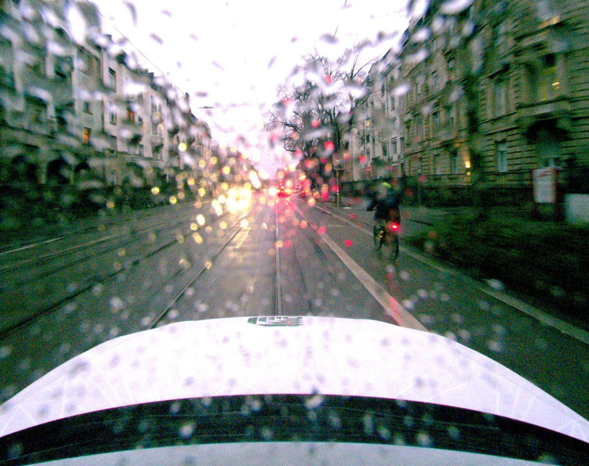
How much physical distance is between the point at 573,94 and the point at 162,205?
100ft

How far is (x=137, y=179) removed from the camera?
2933cm

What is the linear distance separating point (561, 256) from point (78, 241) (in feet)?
40.8

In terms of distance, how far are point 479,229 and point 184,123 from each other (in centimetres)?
6137

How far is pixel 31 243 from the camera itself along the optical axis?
1111cm

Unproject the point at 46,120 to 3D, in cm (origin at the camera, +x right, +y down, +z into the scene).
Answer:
(-1811, -799, 2262)

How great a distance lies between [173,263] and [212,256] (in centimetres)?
98

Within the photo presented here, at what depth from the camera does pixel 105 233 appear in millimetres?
12918

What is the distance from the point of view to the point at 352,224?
14270 mm

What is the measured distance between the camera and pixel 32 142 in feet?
63.3

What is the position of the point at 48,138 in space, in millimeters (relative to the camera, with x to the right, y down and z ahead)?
(-16453, -6146, 20864)

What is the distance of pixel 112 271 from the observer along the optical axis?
643cm

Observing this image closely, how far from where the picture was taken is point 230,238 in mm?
10607

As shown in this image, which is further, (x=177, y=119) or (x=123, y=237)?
(x=177, y=119)

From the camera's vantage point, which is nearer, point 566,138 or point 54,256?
point 54,256

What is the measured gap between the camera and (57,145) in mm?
21676

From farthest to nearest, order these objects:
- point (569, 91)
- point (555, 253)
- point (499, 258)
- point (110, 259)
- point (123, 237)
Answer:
point (569, 91) → point (123, 237) → point (110, 259) → point (499, 258) → point (555, 253)

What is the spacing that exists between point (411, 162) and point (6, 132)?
3585cm

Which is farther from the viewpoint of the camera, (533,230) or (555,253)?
(533,230)

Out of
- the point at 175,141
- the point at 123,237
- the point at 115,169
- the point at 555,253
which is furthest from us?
the point at 175,141

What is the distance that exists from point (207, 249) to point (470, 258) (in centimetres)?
595

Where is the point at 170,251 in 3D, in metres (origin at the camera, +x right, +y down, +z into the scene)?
(-3.12, 0.45, 8.38)

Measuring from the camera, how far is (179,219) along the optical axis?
17.1 meters
